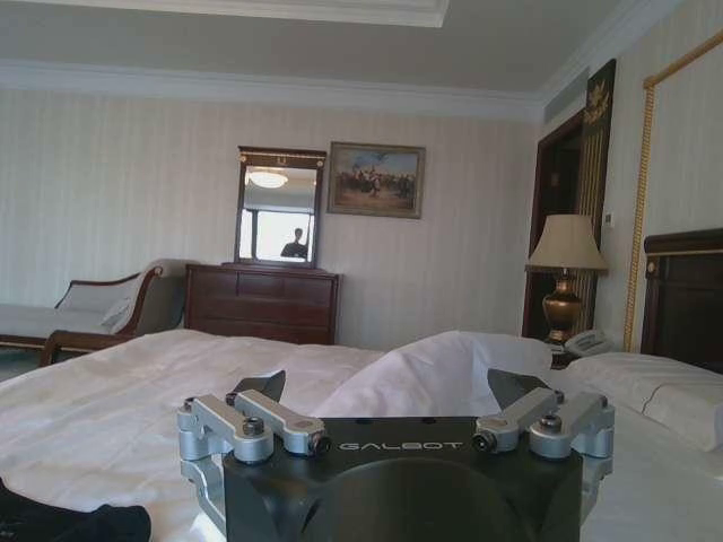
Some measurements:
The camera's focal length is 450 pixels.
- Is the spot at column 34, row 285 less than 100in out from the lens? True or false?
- False.
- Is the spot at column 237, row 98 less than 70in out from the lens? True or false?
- False.
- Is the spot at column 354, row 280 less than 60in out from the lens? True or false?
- False.
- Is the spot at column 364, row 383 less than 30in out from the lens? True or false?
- True.
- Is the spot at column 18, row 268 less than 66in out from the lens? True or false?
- False.
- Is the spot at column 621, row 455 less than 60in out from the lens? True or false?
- True.
